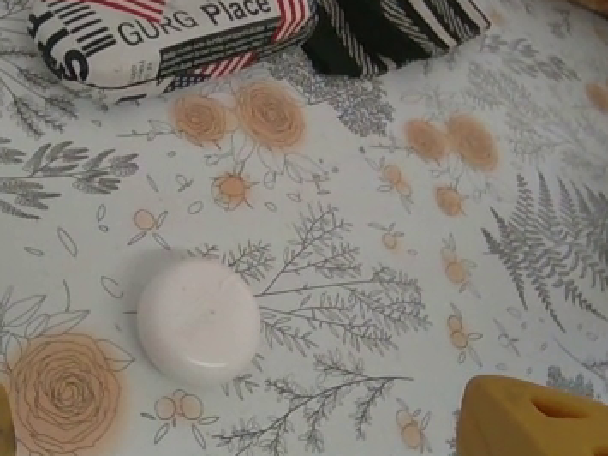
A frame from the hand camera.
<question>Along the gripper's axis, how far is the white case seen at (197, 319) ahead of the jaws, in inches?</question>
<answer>Looks like 5 inches.</answer>
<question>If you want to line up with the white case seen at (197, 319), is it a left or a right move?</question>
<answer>I'm going with left.</answer>
